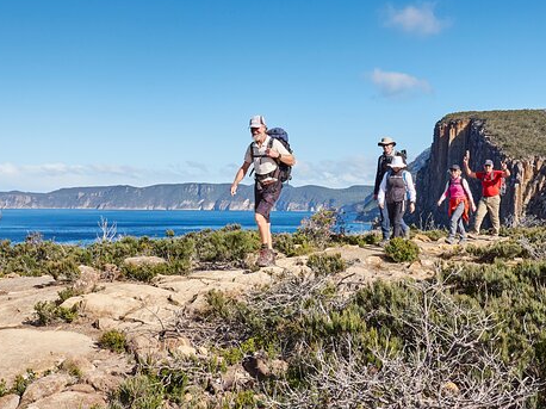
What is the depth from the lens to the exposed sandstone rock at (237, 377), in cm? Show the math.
Edge pixels: (223, 388), (253, 379)
Physical size across the line of sight: about 29.4 cm
Size in the image = sqrt((253 - 223)^2 + (388 - 379)^2) = 31 px
Focal length: about 490 px
Depth = focal length * physical size / size in the image = 490 * 29.4 / 31 = 464.7 cm
